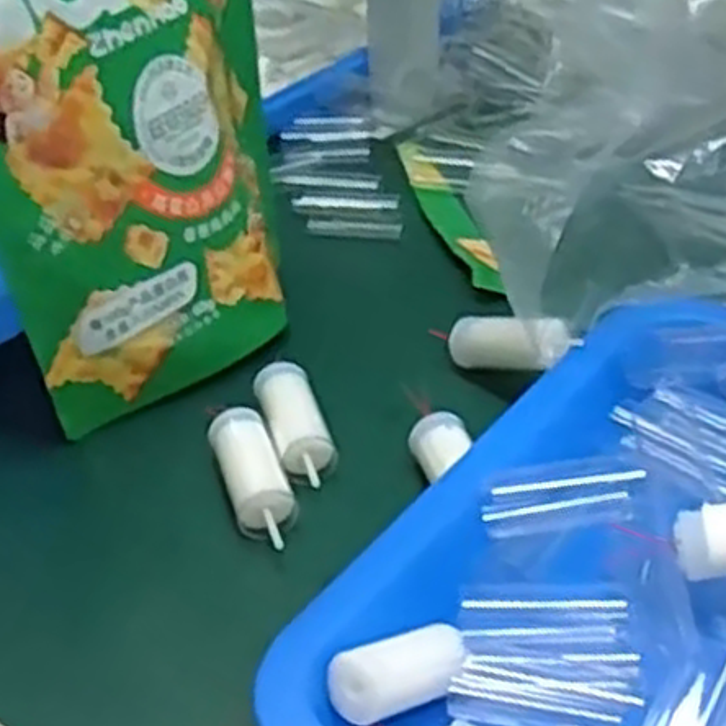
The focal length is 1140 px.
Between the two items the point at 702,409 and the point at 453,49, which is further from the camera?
the point at 453,49

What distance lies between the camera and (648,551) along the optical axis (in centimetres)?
35.4

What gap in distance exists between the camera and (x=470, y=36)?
2.260 ft

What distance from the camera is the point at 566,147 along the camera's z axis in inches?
18.06

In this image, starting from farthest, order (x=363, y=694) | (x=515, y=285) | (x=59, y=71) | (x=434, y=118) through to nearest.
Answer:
(x=434, y=118) → (x=515, y=285) → (x=59, y=71) → (x=363, y=694)

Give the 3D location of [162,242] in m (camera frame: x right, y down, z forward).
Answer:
(-0.076, -0.046, 0.437)

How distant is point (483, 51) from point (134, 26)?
0.317 metres

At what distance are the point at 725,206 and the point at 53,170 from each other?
243 mm

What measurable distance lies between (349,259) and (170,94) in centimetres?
14.7

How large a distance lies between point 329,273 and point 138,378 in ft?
0.423

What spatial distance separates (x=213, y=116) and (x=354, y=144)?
0.226 meters

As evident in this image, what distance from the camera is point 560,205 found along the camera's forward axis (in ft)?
1.442

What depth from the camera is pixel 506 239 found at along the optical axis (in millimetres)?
446

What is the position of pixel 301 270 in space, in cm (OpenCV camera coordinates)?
(-2.9, -4.3, 54.3)

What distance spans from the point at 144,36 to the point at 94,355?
117mm

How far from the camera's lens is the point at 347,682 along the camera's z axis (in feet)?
0.988

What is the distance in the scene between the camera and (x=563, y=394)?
40.3 cm

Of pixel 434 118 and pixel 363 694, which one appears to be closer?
pixel 363 694

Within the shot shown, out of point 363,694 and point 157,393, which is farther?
point 157,393

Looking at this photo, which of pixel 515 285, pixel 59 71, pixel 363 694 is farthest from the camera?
pixel 515 285

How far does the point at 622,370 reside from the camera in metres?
0.415

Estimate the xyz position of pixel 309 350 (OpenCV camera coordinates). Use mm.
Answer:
(-22, -5, 482)

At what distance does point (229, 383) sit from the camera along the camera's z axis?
0.456m
